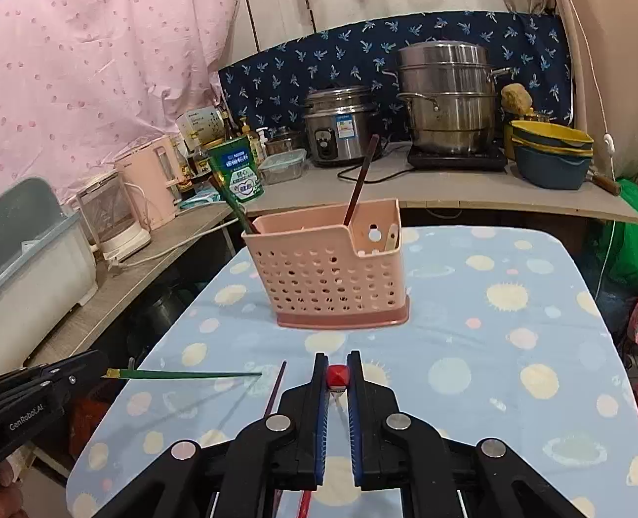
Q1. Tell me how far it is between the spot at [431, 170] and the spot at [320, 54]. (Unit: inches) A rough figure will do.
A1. 27 inches

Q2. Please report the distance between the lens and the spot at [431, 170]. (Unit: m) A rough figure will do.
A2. 0.80 metres

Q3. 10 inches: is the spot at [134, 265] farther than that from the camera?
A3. yep

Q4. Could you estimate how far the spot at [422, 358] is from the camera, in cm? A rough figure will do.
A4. 32 centimetres

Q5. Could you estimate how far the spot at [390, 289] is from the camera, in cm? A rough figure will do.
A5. 35 centimetres

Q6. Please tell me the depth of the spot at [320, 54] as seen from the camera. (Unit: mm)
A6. 1021 millimetres

